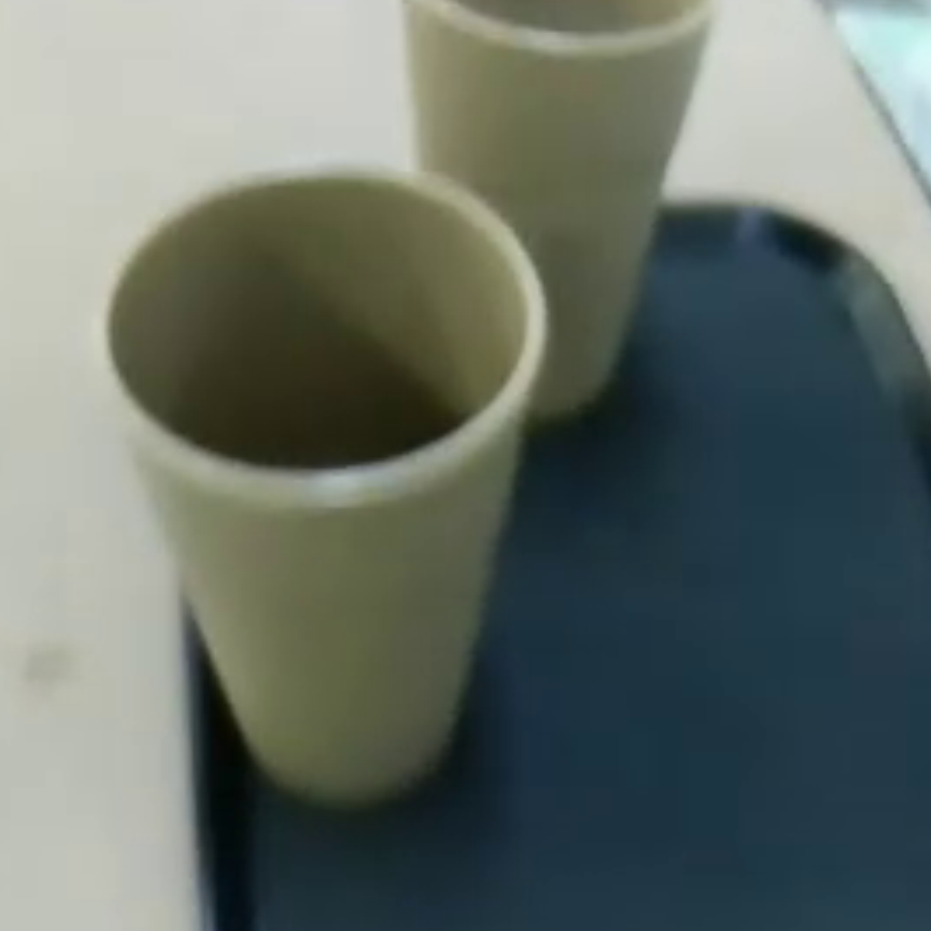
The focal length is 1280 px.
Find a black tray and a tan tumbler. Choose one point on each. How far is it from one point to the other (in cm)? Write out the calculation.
Black tray: pixel (757, 785), depth ≈ 36.4 cm
Tan tumbler: pixel (327, 330), depth ≈ 28.9 cm
Difference in the image plane ≈ 16.7 cm
Depth difference = 36.4 - 28.9 = 7.5 cm
Distance = √(difference in the image plane² + depth difference²) = √(16.7² + 7.5²) = 18.3 cm
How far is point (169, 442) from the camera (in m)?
0.221
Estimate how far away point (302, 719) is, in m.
0.310
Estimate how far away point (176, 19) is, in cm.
54.3
